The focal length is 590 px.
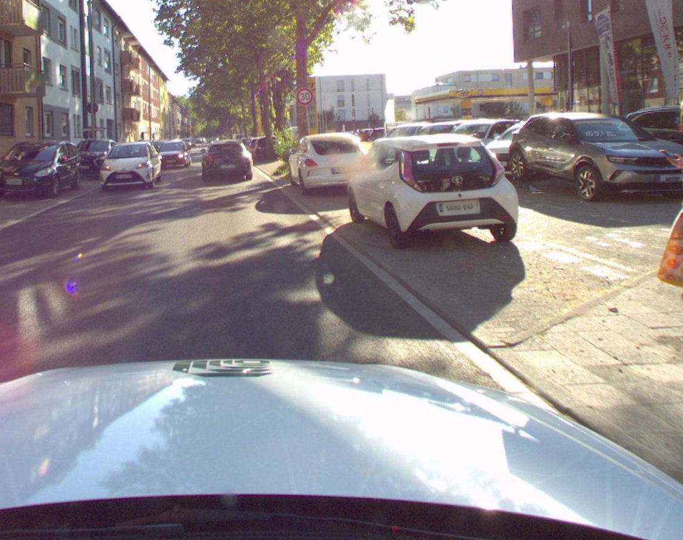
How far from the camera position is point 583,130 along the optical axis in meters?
12.7

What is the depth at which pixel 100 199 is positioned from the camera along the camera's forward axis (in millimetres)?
15876

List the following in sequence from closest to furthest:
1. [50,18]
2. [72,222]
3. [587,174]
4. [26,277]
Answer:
1. [26,277]
2. [72,222]
3. [587,174]
4. [50,18]

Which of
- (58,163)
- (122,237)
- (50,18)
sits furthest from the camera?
(50,18)

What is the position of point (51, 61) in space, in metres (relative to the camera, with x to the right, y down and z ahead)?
(-15.80, -10.84, 28.55)

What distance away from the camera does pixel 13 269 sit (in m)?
7.23

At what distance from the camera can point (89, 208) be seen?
13.8 m

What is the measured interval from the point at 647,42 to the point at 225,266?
31.1 metres

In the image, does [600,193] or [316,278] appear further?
[600,193]

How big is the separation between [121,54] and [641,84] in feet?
133

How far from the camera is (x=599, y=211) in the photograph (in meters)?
11.2

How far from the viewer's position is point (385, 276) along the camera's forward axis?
23.5ft

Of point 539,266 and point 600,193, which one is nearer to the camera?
point 539,266

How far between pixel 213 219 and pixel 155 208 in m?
2.49

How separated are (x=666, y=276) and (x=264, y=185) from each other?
14.2 m

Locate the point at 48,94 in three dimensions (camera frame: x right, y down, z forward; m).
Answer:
(-15.59, -8.80, 28.15)

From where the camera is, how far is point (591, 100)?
36.2 metres

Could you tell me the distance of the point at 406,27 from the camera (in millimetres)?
22882

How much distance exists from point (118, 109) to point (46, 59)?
2221 centimetres

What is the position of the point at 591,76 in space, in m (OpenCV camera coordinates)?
(13.75, -10.93, 35.78)

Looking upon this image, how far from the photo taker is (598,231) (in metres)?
9.27

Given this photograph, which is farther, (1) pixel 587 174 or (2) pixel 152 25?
(2) pixel 152 25

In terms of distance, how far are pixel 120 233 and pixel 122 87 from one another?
47.2 meters
